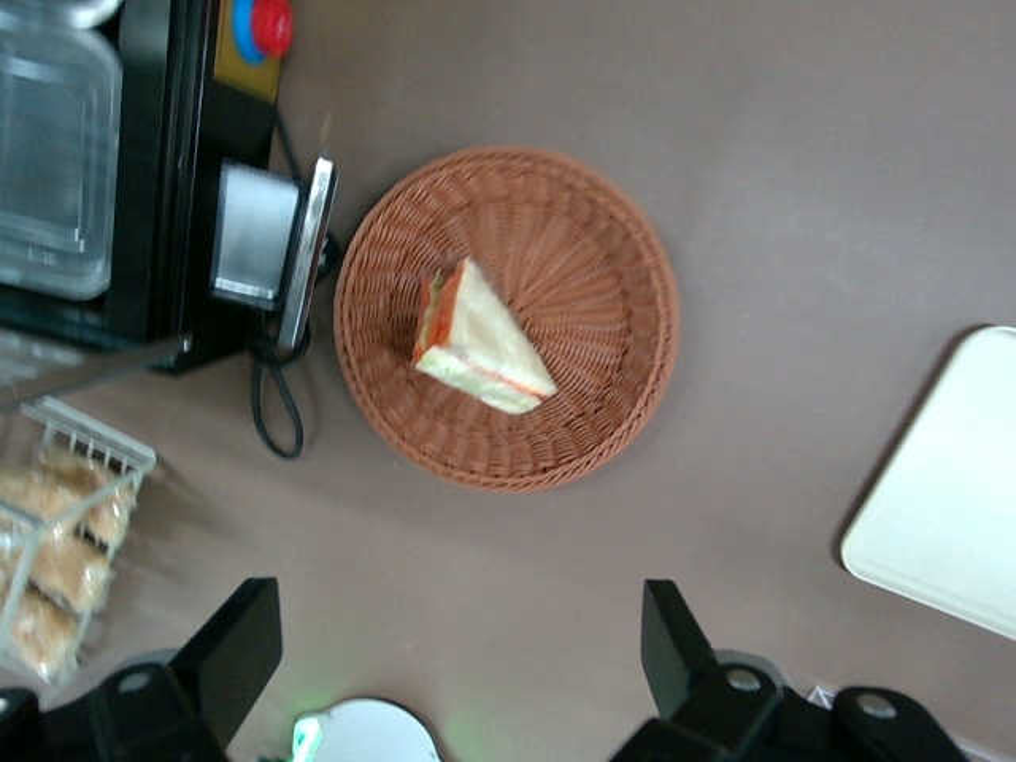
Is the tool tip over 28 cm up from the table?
Yes
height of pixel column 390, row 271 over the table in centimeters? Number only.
2.1
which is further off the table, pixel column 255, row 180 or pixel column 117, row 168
pixel column 117, row 168
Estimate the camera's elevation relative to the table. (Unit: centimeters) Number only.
56.8
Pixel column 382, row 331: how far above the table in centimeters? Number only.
2.1
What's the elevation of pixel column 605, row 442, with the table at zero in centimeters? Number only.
5.6
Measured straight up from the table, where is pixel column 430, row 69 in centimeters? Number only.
0.0
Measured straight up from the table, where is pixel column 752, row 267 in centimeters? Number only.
0.0
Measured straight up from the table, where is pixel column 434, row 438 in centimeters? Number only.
3.2
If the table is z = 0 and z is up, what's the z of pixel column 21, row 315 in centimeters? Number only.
12.1
